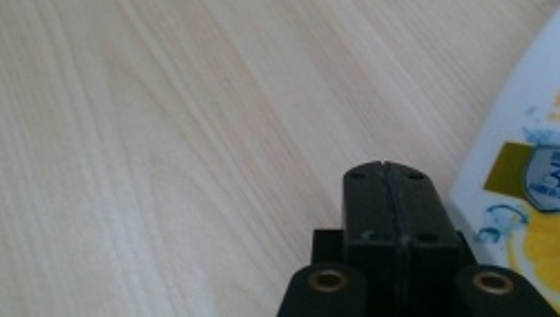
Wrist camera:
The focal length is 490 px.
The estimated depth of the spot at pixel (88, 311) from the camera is 13.6 centimeters.
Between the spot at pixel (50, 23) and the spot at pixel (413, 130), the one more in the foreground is the spot at pixel (413, 130).
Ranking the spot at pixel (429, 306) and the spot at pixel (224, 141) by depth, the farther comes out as the spot at pixel (224, 141).
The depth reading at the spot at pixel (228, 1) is 16.8 centimeters.
